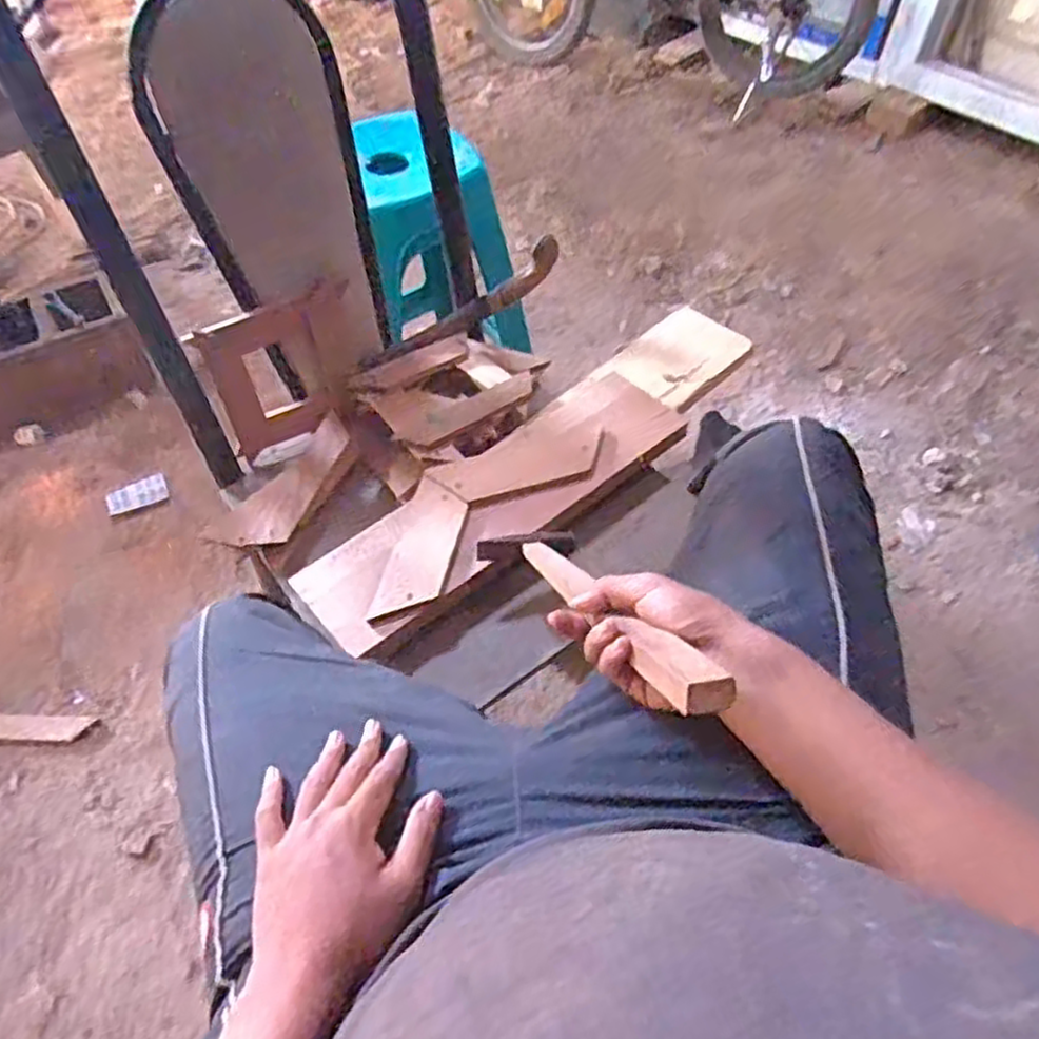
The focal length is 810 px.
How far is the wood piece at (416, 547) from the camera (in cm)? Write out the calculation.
Endpoints: (431, 482), (373, 623)
True size ≈ 14.2 cm
Apparent size = √((431 - 373)² + (623 - 482)²) = 152 px
Distance from the camera = focal length × true size / apparent size = 810 × 14.2 / 152 = 75.7 cm
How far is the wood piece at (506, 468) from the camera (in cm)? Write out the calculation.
Endpoints: (426, 477), (601, 427)
True size ≈ 18.4 cm
Apparent size = √((601 - 426)² + (477 - 427)²) = 182 px
Distance from the camera = focal length × true size / apparent size = 810 × 18.4 / 182 = 81.9 cm
